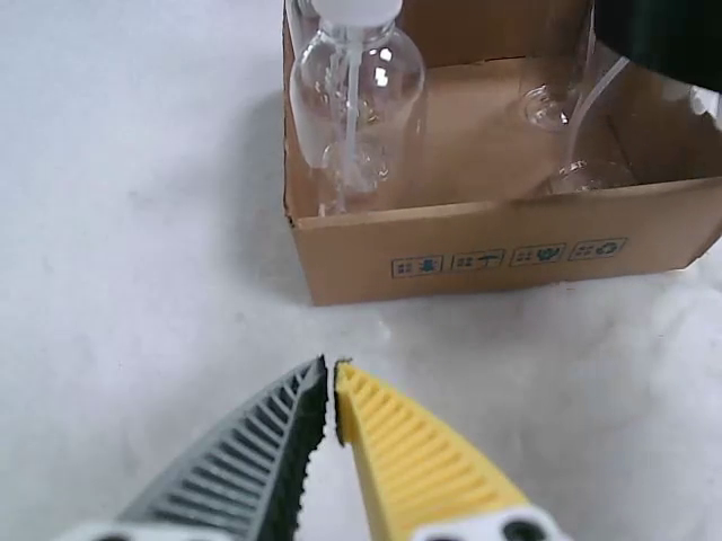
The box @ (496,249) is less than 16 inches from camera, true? yes
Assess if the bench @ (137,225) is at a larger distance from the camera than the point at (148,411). yes
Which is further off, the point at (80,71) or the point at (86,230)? The more distant is the point at (80,71).
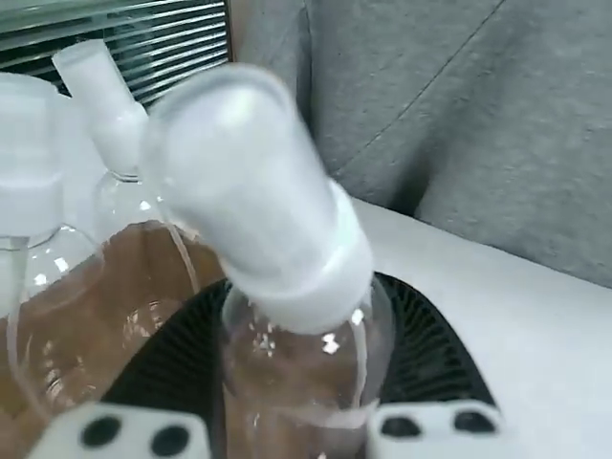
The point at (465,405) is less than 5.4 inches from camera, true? yes
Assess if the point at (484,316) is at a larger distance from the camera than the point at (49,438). yes
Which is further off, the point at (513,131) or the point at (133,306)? The more distant is the point at (513,131).
